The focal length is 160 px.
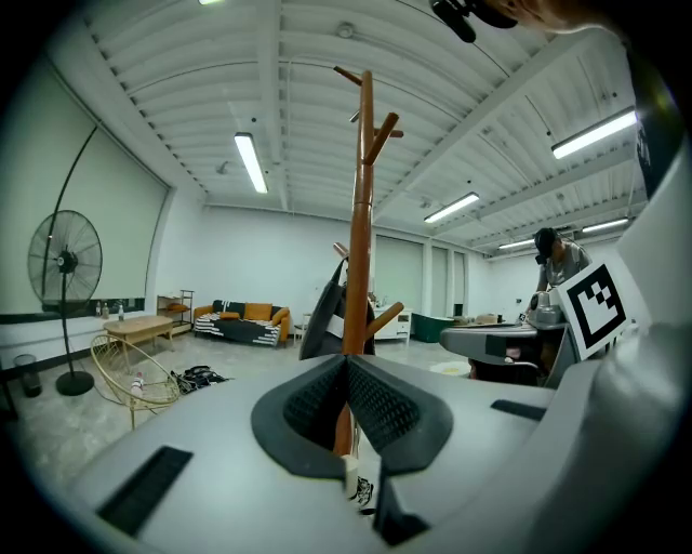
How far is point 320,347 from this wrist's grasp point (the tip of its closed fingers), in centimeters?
24.2

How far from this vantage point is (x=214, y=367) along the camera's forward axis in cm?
181.5

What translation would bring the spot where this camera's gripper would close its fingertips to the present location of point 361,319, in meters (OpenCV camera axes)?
(0.022, 0.030, 0.193)

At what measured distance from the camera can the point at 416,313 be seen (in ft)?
15.840

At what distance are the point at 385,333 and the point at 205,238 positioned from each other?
530.8 centimetres

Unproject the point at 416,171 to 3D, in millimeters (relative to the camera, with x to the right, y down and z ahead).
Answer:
(1207, -1774, 2391)

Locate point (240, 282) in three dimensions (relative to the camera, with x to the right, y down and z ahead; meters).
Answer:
(-2.592, 0.181, 3.640)

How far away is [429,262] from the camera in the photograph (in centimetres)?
494.6

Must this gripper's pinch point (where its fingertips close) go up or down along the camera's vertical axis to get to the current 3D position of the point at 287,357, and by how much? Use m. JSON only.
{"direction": "down", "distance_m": 1.431}

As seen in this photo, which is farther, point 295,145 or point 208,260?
point 208,260

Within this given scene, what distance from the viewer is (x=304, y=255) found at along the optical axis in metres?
4.097

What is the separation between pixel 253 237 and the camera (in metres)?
3.826

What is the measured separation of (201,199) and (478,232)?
8.157 meters

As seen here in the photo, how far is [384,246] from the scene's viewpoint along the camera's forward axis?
4.790 metres

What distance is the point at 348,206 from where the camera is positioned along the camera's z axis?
4064 millimetres

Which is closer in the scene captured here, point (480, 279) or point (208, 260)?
point (208, 260)

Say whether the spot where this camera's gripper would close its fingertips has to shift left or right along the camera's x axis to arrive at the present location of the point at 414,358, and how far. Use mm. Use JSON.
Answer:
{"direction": "right", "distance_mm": 1416}

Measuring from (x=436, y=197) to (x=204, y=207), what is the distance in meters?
5.883

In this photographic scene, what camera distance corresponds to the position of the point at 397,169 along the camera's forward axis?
254.9 centimetres

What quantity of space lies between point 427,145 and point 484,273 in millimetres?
6032

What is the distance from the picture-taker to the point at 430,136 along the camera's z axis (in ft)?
5.714

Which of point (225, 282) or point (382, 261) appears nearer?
point (225, 282)

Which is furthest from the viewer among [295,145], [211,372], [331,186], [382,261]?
[382,261]

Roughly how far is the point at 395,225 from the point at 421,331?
3.244m

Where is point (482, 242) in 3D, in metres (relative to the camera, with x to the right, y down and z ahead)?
(4.858, -1.163, 4.778)

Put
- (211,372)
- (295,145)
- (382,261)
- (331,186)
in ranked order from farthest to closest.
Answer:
(382,261) → (331,186) → (295,145) → (211,372)

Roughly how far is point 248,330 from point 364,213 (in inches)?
135.70
